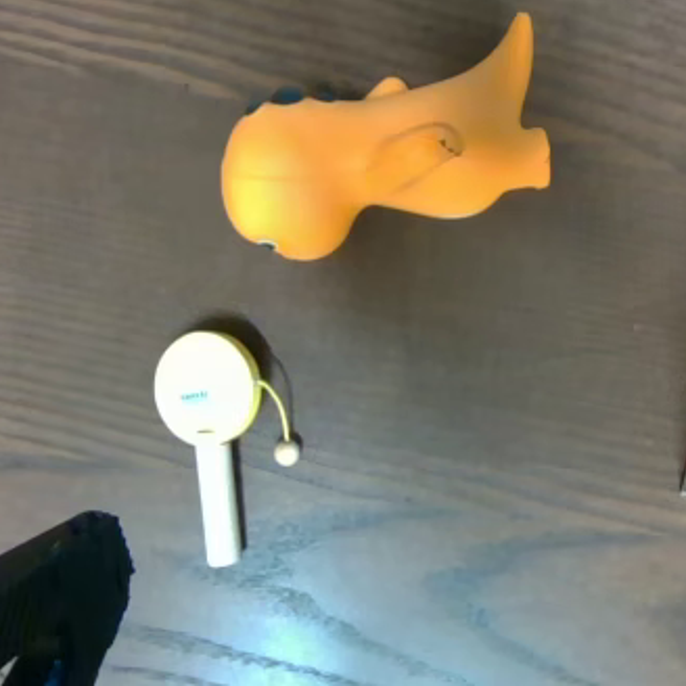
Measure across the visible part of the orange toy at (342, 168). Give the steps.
True span ≈ 12.9 cm
Edges: (229, 209), (521, 106)
Span in the image = √((521 − 229)² + (209 − 106)²) = 310 px
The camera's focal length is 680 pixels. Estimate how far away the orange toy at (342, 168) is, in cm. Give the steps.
Depth = focal length × true span ÷ span in the image = 680 × 12.9 ÷ 310 = 28.3 cm
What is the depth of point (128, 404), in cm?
31.1
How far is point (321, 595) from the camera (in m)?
0.308
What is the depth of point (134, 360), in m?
0.314
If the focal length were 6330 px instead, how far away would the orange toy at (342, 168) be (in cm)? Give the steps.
Depth = focal length × true span ÷ span in the image = 6330 × 12.9 ÷ 310 = 263.4 cm
